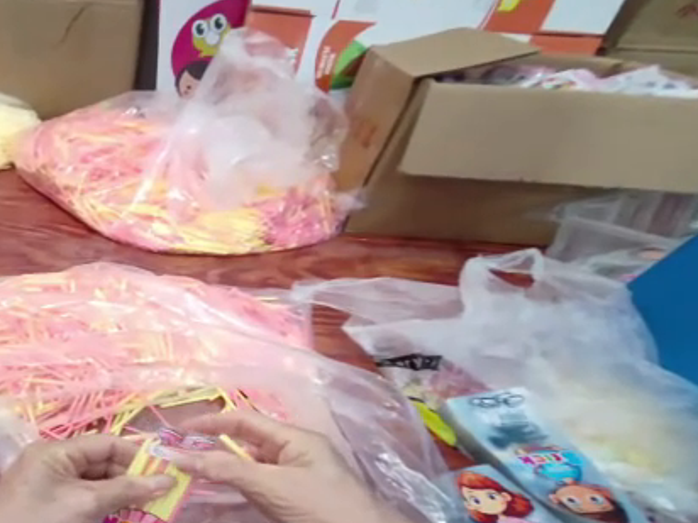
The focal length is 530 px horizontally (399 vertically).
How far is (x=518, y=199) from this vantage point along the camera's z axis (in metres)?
0.883

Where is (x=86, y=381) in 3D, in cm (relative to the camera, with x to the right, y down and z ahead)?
(-21.3, 13.0, 41.8)

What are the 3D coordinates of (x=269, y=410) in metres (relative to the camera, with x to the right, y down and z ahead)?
(-0.060, 0.177, 0.490)

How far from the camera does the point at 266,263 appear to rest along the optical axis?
79.5 cm

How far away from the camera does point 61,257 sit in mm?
639

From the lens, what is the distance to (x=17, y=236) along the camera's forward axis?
661 mm

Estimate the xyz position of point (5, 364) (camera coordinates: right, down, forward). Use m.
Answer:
(-0.287, 0.108, 0.400)

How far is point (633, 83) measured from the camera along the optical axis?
0.917 m

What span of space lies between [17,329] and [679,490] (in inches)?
22.94

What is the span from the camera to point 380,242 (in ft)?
3.036

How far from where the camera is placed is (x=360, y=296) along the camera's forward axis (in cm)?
68.6

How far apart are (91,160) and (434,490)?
2.289ft

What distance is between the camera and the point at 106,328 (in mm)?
467

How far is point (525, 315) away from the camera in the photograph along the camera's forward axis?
0.630 m
